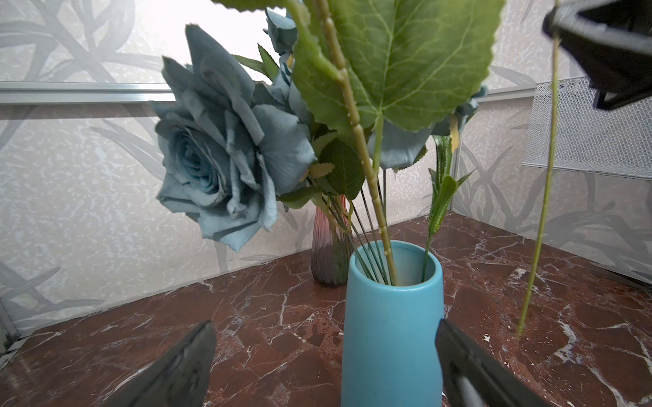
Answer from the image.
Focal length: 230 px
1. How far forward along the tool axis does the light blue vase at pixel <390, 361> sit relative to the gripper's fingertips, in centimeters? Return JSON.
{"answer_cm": 3.1}
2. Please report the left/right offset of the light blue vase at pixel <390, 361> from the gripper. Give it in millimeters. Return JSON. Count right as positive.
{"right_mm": 45}
